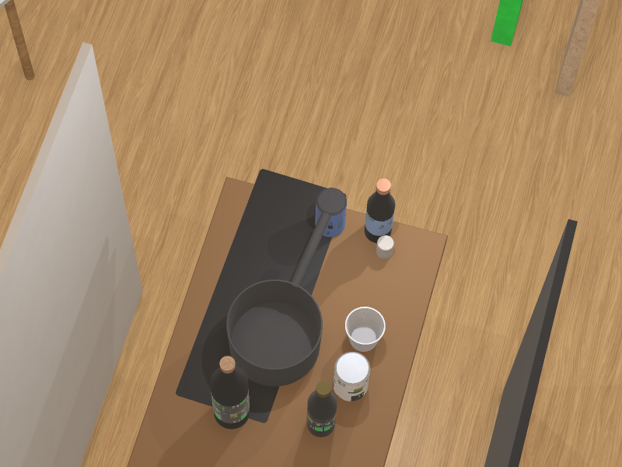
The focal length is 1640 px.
In camera coordinates, the can at (351, 376) has a depth of 3.36 meters.
The real-world distance between the bottle at (379, 212) and the can at (351, 376) is approximately 0.36 meters.
The distance of the spot at (366, 227) from the spot at (36, 331) is about 0.74 meters.
The estimated depth of the bottle at (379, 212) from the camera is 3.47 meters.
The picture puts the spot at (372, 314) at a depth of 3.47 meters.
